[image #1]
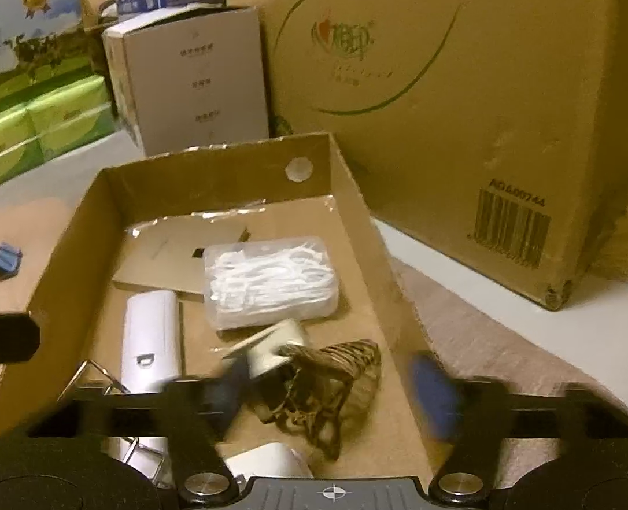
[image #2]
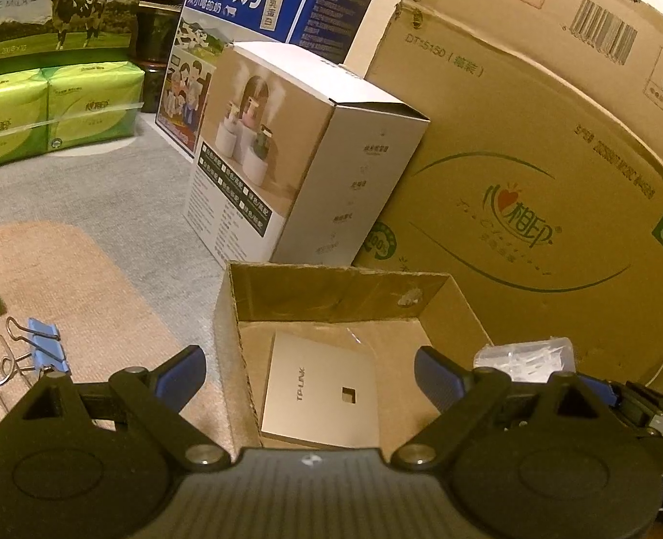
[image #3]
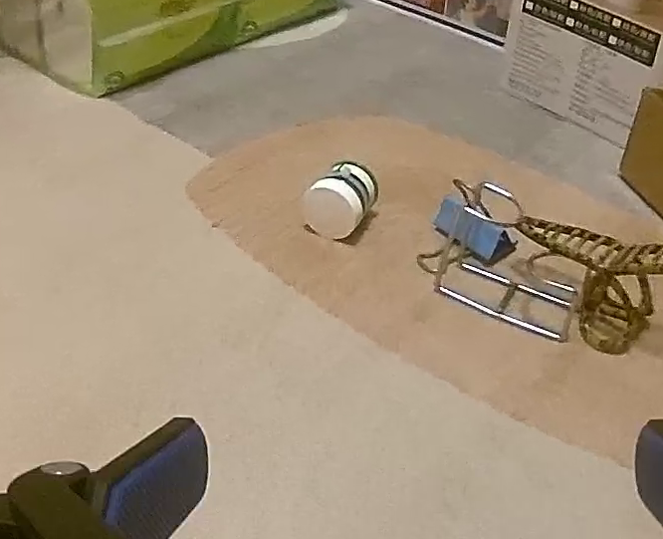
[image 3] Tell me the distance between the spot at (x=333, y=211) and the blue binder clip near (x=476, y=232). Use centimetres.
7.5

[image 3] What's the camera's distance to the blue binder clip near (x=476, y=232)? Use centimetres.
38.2

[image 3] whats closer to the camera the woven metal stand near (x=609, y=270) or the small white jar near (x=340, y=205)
woven metal stand

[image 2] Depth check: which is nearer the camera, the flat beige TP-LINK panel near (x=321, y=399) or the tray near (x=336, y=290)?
flat beige TP-LINK panel

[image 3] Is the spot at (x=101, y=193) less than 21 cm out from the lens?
nope

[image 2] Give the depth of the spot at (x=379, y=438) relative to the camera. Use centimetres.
25.1

